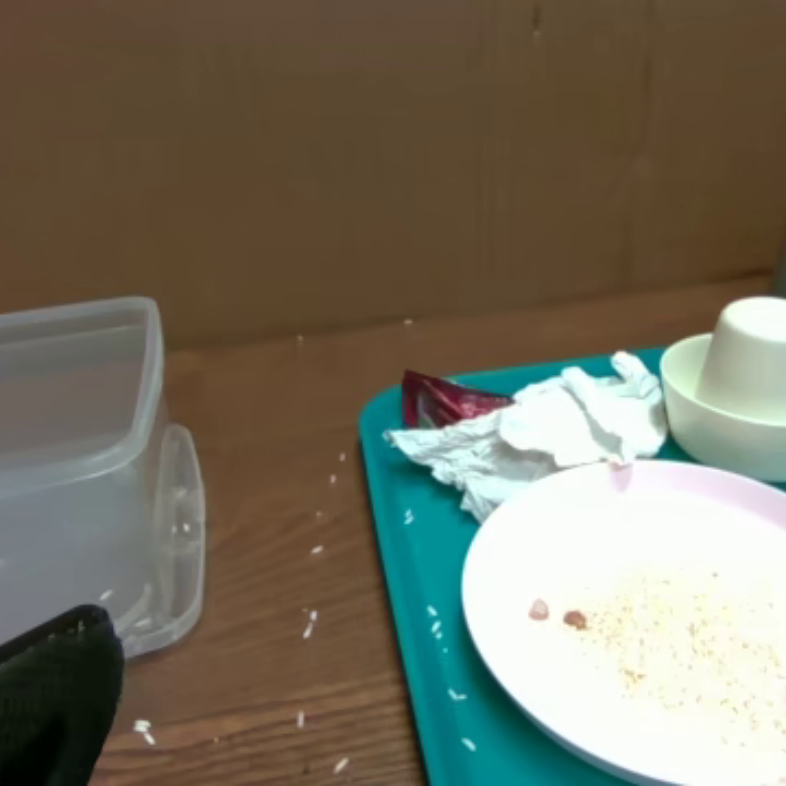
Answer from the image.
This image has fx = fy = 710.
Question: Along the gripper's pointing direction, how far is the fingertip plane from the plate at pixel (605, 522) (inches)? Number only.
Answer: 8.9

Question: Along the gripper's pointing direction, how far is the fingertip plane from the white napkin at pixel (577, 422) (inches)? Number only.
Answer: 11.6

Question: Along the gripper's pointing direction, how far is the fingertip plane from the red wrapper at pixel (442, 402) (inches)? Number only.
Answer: 12.4

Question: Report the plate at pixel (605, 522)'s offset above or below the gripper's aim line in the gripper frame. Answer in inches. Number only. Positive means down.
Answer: +5.7

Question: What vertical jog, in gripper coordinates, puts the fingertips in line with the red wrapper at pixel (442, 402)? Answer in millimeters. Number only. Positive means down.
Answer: +121

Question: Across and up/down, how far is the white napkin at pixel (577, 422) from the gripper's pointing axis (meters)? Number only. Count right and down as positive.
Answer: [+0.068, +0.124]

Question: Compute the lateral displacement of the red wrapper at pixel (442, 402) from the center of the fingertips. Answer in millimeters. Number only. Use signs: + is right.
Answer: -11

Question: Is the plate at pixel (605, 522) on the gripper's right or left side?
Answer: right

